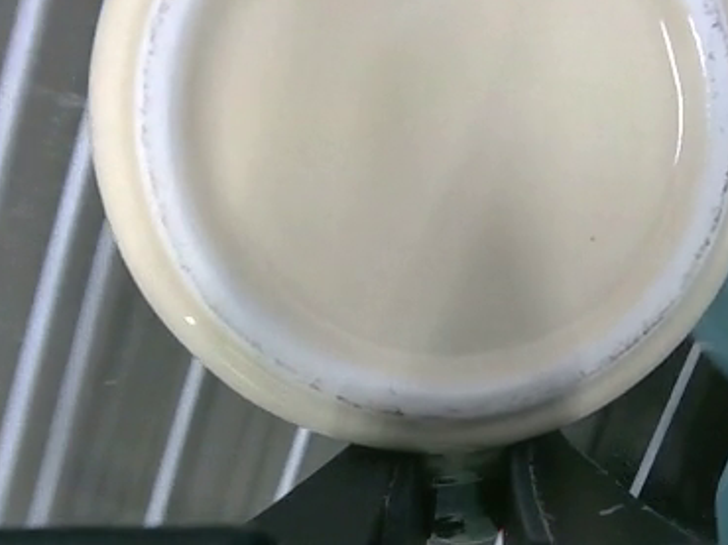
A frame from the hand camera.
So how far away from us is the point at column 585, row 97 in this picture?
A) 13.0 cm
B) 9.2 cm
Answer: B
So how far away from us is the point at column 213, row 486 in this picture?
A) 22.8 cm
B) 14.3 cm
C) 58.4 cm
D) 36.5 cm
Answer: A
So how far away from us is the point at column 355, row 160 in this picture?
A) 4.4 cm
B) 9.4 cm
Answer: B
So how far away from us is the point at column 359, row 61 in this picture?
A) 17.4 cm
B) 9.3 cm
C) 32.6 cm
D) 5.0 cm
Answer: B
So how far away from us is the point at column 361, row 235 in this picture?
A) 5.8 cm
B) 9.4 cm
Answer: B
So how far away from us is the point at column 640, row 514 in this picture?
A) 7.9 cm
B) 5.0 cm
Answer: A
